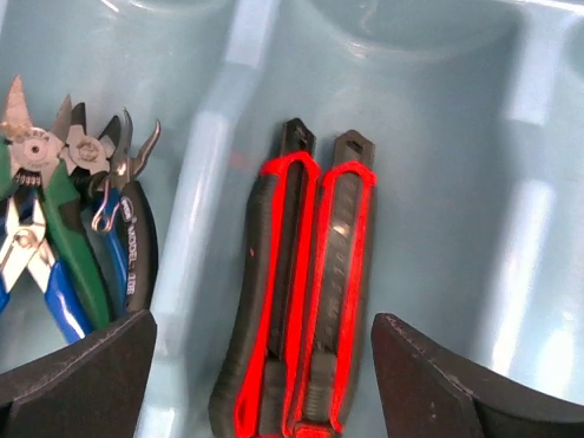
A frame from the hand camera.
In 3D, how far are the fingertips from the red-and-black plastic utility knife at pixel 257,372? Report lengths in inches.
Approximately 2.1 inches
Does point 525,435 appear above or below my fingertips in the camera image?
Below
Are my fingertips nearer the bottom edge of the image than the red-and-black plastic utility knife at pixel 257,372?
No
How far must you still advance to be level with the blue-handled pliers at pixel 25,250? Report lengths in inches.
Approximately 2.2 inches
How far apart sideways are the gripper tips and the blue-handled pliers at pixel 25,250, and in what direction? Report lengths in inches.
Left 4.3 inches
